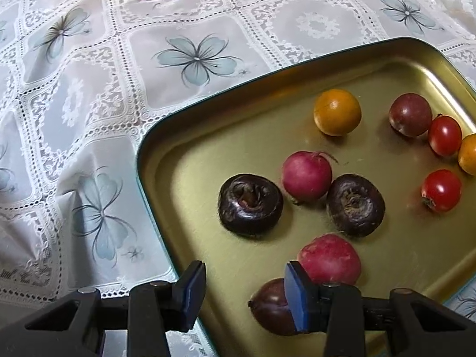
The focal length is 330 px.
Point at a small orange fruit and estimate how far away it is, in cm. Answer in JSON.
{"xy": [336, 108], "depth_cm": 23.7}
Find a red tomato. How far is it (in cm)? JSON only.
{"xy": [442, 186], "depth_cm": 22.4}
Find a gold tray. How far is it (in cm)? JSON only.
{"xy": [248, 128], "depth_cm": 25.9}
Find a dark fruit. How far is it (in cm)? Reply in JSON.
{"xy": [354, 201], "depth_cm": 22.0}
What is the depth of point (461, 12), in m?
0.33
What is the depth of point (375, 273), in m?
0.23
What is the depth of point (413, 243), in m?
0.23
